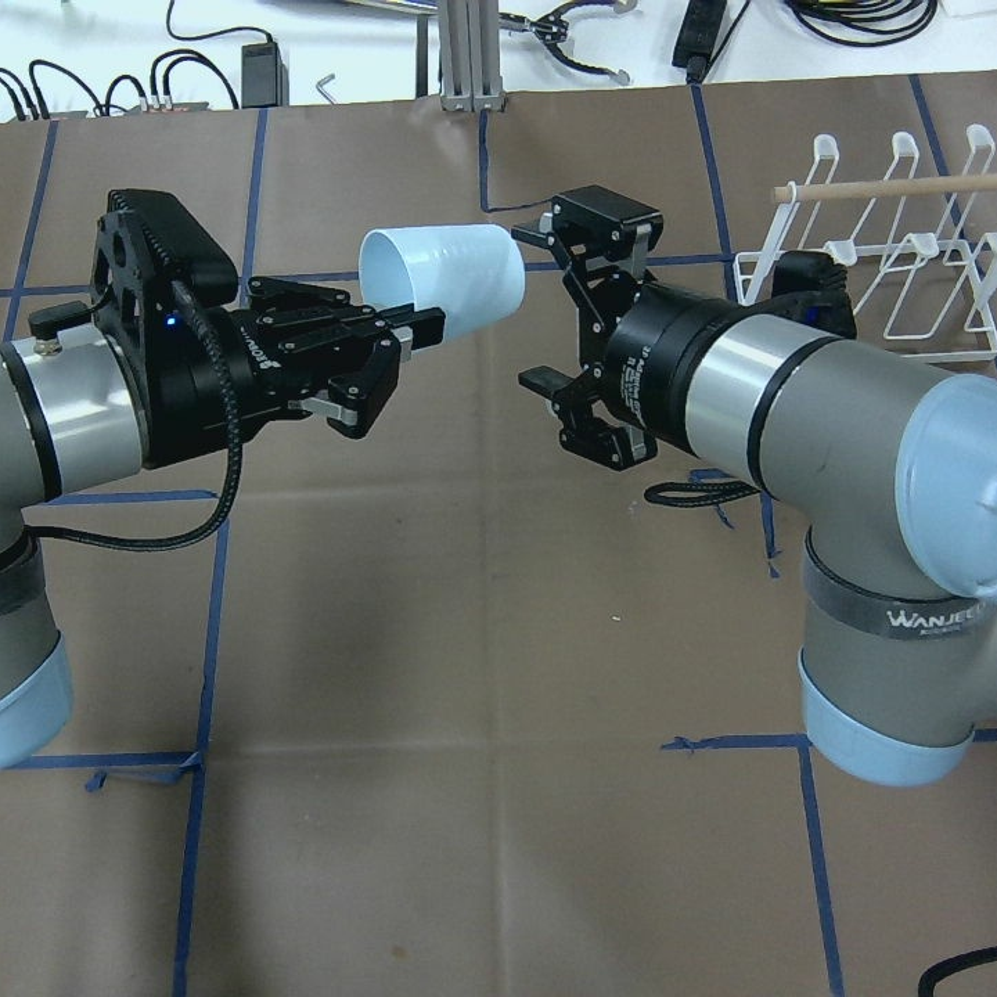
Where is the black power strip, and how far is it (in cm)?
(698, 28), 119.8 cm
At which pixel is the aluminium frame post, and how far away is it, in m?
(468, 61), 1.006 m
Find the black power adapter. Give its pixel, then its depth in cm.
(263, 76), 120.2 cm
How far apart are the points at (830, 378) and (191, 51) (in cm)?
111.8
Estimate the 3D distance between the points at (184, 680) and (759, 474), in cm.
57.6
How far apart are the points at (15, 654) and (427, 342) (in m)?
0.268
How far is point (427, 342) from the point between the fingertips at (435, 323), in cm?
1.8
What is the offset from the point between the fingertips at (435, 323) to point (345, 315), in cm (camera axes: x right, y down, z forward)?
-4.9, 0.0, -2.8
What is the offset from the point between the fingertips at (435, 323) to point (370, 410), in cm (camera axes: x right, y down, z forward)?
-3.2, 5.7, -6.2
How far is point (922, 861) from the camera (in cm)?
73.7
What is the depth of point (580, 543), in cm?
85.4
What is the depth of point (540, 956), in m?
0.720
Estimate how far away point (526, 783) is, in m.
0.773
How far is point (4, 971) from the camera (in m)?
0.740
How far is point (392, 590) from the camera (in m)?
0.844
